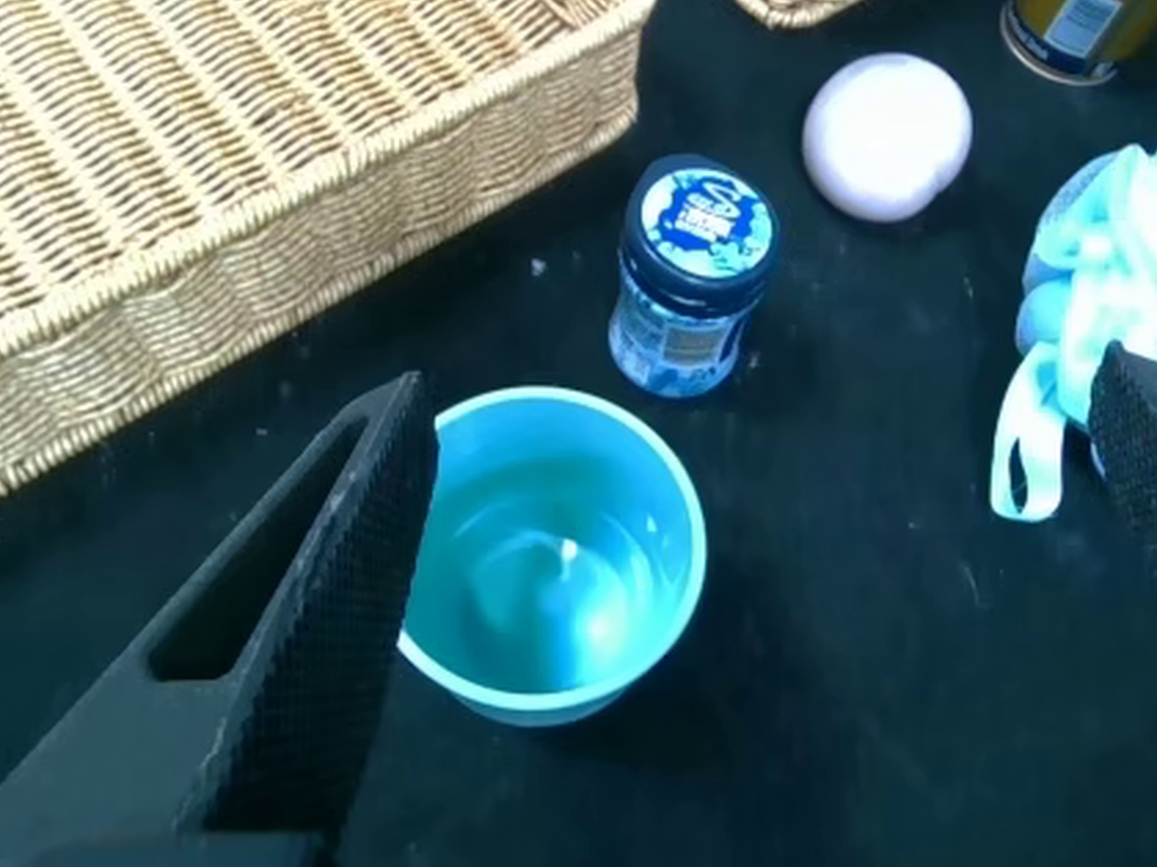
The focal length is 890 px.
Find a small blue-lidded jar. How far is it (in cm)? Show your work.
Position in the image: (698, 229)
Edges: (619, 263), (760, 292)
Apparent span = √((760 − 619)² + (292 − 263)²) = 144 px
True span ≈ 4.5 cm
Distance from the camera = focal length × true span ÷ apparent span = 890 × 4.5 ÷ 144 = 27.8 cm
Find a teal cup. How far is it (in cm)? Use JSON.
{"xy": [563, 543], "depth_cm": 29.6}
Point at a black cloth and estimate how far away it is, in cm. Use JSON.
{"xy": [913, 730], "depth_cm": 29.5}
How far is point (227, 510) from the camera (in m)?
0.294
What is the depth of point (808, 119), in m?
0.368
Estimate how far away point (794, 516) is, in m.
0.320
